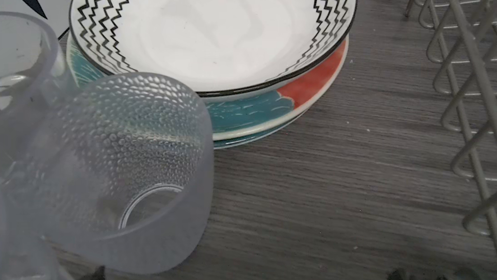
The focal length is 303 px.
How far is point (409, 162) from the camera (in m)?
0.202
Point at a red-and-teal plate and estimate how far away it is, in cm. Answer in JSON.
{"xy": [312, 86], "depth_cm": 18.0}
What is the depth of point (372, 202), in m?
0.184
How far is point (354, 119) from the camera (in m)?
0.225
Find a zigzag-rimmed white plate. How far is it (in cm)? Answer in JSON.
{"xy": [211, 10], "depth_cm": 26.7}
